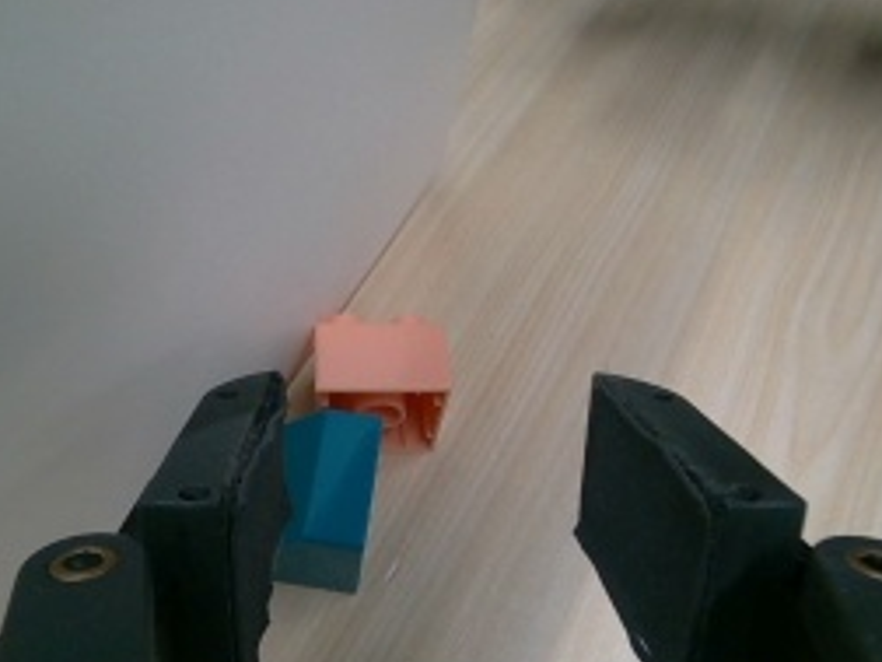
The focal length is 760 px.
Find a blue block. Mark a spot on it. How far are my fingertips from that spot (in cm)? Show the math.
Where the fingertips would meet: at (438, 450), depth ≈ 11.4 cm
Blue block: at (330, 443), depth ≈ 16.8 cm
Forward = object depth − fingertip depth = 16.8 − 11.4 = 5.4 cm
Right of the fingertips ≈ -1.9 cm
Down from the fingertips ≈ 0.2 cm
Straight-line distance = √(forward² + right² + down²) = √(5.4² + (-1.9)² + 0.2²) = 5.7 cm
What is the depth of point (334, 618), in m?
0.179
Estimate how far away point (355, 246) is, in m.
0.211
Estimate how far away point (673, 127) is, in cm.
27.9
